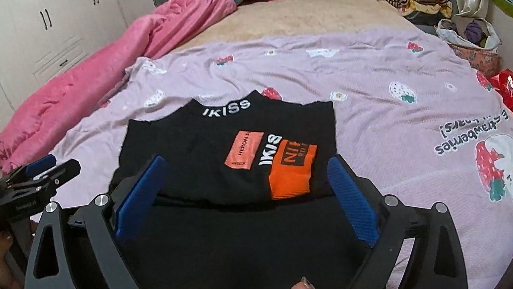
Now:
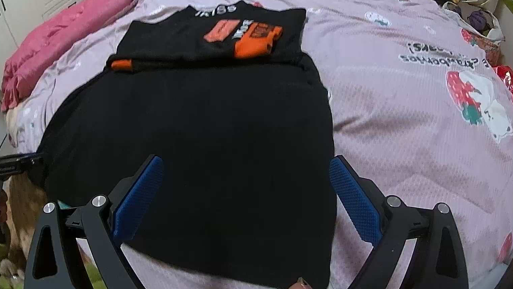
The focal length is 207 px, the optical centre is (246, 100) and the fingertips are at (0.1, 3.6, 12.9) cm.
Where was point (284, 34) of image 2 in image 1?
[319, 152]
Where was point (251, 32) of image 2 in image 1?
[283, 156]
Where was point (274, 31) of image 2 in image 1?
[310, 153]
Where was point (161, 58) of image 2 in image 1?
[181, 196]
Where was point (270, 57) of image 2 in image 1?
[310, 193]
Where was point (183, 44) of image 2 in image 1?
[202, 174]
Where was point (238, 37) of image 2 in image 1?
[268, 164]
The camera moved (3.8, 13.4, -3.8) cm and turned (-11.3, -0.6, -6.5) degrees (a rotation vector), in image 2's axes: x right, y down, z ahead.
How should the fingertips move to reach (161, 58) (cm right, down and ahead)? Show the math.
Same point in image 1: (181, 196)
Lens distortion: too large to triangulate
Depth by eye ≈ 30.4 cm
Right of the camera ≈ -13.4 cm
Down from the camera ≈ -6.6 cm
From the fingertips = (right, down, depth) − fingertips = (-13.4, -6.6, 30.4) − (0.1, 3.6, 12.9) = (-13.5, -10.2, 17.5) cm
Between the fingers? no
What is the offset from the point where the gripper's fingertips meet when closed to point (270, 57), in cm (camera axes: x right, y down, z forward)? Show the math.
Same point in image 1: (310, 193)
Lens distortion: too large to triangulate
Depth by eye ≈ 28.4 cm
Right of the camera = (x − centre x) × depth / focal length = (270 − 246) × 28.4 / 207 = 3.3 cm
Down from the camera = (y − centre y) × depth / focal length = (57 − 100) × 28.4 / 207 = -5.9 cm
From the fingertips = (right, down, depth) − fingertips = (3.3, -5.9, 28.4) − (0.1, 3.6, 12.9) = (3.2, -9.5, 15.5) cm
Between the fingers? no
